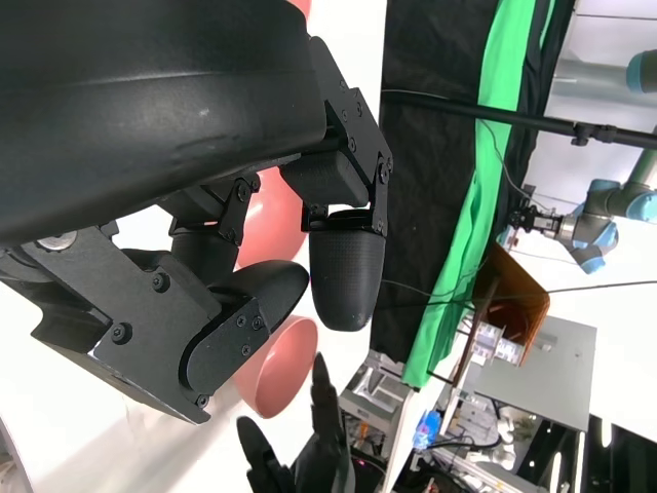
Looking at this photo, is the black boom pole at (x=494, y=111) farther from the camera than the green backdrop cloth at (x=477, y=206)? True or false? False
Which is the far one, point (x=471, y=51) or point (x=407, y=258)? point (x=407, y=258)
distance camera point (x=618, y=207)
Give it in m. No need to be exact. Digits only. 1.02
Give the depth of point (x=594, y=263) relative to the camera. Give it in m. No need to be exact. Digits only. 1.28
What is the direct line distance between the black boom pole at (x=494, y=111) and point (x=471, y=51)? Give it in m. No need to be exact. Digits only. 0.11
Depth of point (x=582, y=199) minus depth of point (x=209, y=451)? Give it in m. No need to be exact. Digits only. 1.16
